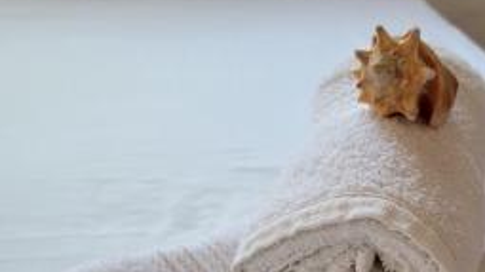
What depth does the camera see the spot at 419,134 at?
29.0 in
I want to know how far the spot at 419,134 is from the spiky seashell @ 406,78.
1.3 in
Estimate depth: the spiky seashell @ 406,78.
29.3 in
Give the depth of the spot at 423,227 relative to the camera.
26.9 in
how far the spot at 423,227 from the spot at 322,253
2.2 in
